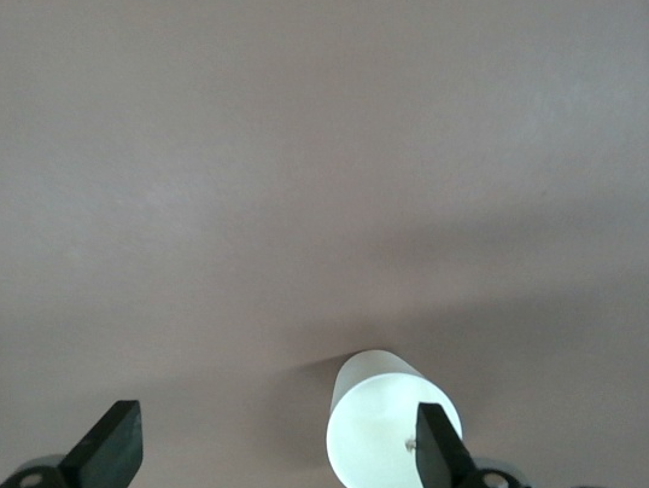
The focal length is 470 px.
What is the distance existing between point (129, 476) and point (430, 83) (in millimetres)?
298

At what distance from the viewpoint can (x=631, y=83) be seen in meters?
0.336

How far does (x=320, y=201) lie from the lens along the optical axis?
33.5cm

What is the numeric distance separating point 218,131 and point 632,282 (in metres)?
0.318

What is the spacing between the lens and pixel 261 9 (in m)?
0.326

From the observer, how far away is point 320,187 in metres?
0.335

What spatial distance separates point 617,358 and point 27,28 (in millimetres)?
487

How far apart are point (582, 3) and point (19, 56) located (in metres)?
0.397

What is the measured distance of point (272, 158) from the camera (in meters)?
0.332

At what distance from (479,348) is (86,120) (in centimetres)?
32.8

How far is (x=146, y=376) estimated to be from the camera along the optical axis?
340 millimetres

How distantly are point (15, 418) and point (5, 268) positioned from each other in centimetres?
11.3

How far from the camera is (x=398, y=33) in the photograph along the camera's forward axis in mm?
329

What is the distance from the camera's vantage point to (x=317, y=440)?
34.7cm

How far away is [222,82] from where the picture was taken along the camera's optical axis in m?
0.328

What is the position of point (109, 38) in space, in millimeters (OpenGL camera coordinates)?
(-152, 145, -324)

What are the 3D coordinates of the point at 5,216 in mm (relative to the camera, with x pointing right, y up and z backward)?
(-232, 20, -330)

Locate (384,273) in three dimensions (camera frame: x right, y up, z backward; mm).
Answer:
(43, -21, -340)
